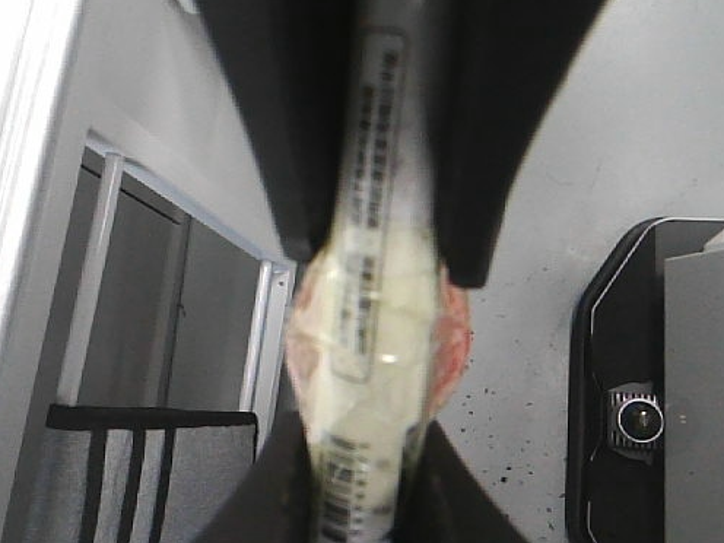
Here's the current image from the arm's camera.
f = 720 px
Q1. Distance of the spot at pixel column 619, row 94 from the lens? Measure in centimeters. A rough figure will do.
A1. 105 cm

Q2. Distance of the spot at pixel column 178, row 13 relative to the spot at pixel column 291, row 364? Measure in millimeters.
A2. 398 mm

